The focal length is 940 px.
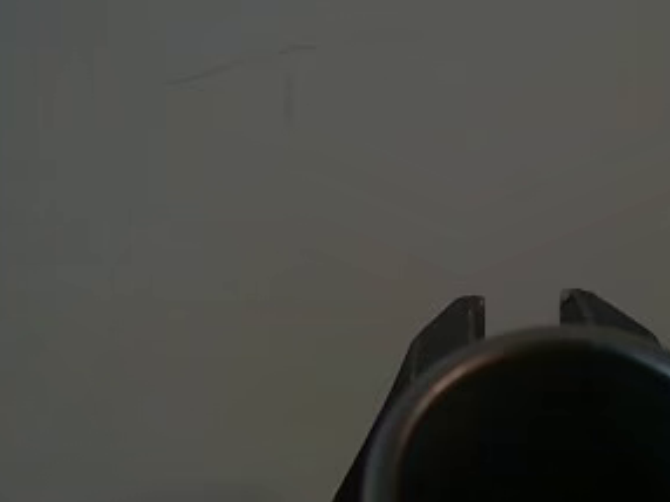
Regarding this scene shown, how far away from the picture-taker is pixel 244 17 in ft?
0.916

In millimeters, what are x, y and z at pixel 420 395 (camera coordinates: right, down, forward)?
(6, 10, 66)

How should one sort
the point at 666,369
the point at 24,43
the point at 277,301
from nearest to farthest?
1. the point at 666,369
2. the point at 24,43
3. the point at 277,301

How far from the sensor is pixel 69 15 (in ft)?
0.882

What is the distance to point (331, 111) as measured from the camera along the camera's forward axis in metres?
0.306

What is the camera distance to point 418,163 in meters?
0.326

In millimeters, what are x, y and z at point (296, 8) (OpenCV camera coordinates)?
(-11, -72, 281)

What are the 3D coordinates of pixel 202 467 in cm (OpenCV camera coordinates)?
(-5.3, 8.9, 39.5)

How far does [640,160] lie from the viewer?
0.346 meters

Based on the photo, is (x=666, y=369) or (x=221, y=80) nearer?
(x=666, y=369)

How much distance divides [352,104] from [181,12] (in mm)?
62

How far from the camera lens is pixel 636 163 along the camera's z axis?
34.7 cm

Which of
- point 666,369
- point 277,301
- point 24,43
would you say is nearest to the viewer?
point 666,369

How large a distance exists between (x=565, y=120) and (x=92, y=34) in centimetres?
15.9

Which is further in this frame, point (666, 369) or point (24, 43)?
point (24, 43)

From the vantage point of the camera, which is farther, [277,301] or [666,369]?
[277,301]

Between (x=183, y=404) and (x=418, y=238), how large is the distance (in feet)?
0.367

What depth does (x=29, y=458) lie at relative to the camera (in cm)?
37.2

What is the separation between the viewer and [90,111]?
0.947 ft

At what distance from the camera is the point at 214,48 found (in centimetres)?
28.4

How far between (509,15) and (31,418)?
22.4cm

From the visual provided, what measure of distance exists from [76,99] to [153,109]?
0.022 meters

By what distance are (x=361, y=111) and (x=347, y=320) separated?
0.302ft
